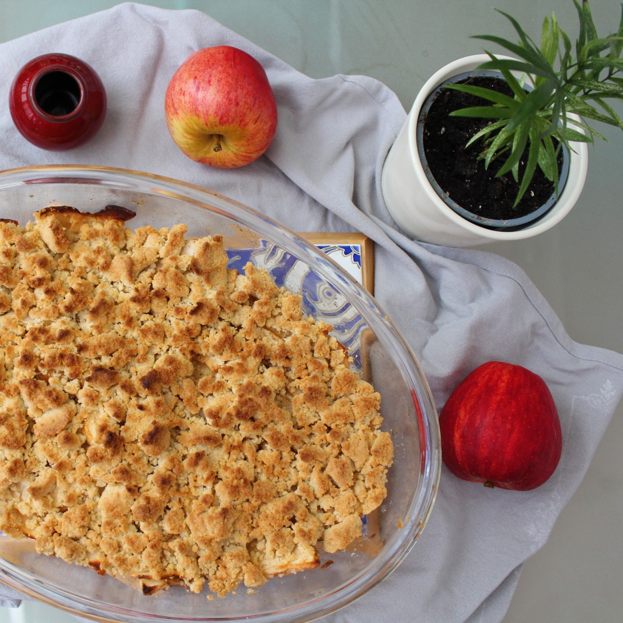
Before the grasp: does the blue inner rim of pot at (453, 204) fit within a 60 mm grip aperture?
Answer: No
For my lab report, what is the width of the red ceramic jar?
Answer: 61 mm
Give your best guess for how wide the white plant pot at (431, 207) is.
Answer: 119 mm
which of the green leaf at (522, 53) and the red ceramic jar does the camera see from farther away
Answer: The red ceramic jar
Would you mind estimating how wide the red apple at (502, 429) is?
Answer: 77 mm
Please tell me the depth of the white plant pot at (431, 207) as seen from the camera.
Answer: 537 mm
